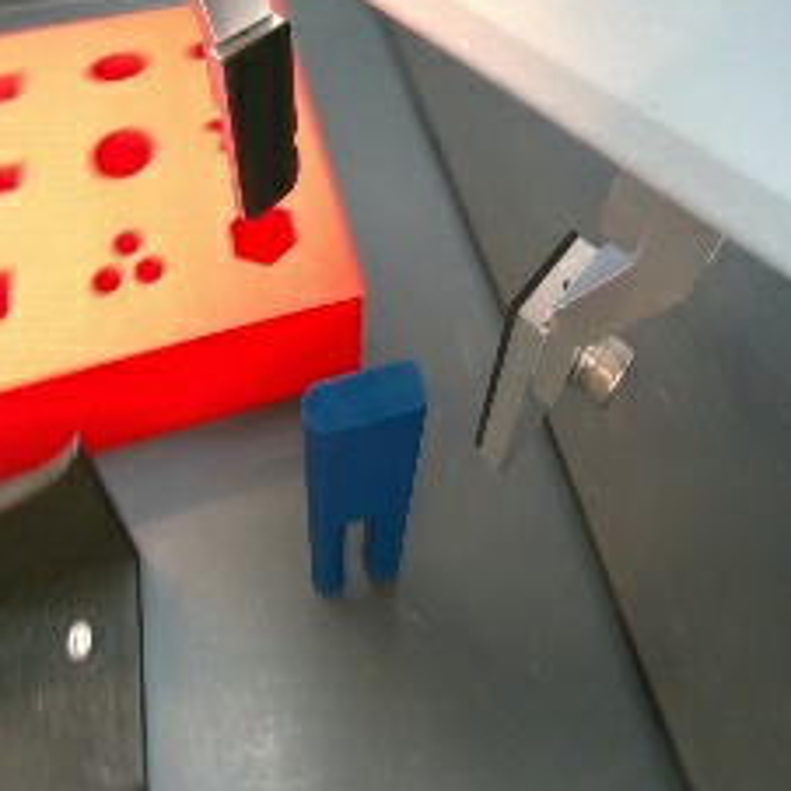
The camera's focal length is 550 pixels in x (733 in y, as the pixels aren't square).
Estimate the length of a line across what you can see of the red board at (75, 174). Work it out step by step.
True span ≈ 23.4 cm
Edges: (35, 31), (149, 436)
Span in pixels = √((149 − 35)² + (436 − 31)²) = 421 px
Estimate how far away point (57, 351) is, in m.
0.240
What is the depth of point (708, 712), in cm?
20.7
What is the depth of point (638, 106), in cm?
6.3
